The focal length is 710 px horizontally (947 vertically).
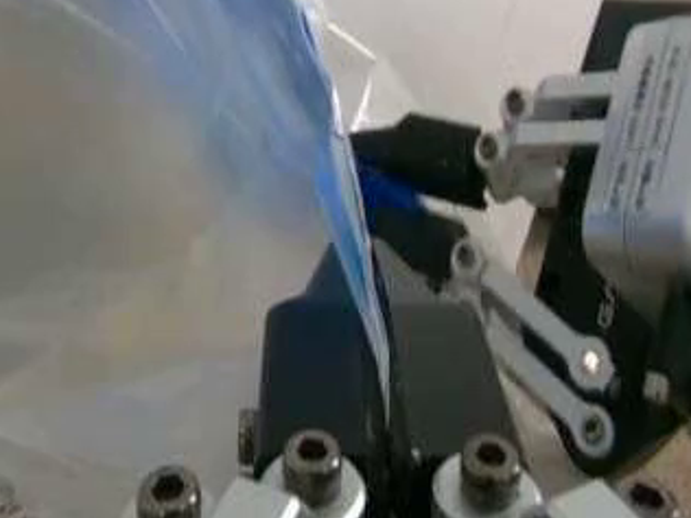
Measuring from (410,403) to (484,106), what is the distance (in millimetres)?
514

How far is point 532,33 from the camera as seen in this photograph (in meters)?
0.585

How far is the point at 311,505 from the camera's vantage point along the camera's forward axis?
0.294 ft

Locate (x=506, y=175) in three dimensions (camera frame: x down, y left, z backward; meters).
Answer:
(-0.020, -0.051, -0.231)

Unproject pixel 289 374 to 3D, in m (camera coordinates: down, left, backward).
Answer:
(0.013, 0.009, -0.108)

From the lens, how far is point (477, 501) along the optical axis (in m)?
0.088

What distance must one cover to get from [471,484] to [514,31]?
51.9 centimetres

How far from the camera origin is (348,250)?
12.6 cm

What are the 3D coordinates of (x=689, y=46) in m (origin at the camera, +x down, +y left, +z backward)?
(-0.032, -0.070, -0.150)

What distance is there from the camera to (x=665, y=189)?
0.145 m

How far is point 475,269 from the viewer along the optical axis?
0.224 m

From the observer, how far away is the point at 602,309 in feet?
0.666

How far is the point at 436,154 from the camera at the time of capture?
0.240 metres

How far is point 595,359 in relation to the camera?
0.198m

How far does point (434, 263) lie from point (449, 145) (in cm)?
3.0
